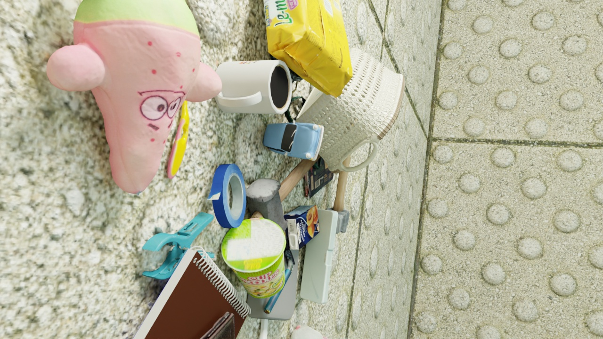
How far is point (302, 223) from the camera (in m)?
0.841
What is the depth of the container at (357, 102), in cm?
83.7
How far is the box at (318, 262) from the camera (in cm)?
95.6
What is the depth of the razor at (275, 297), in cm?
78.3
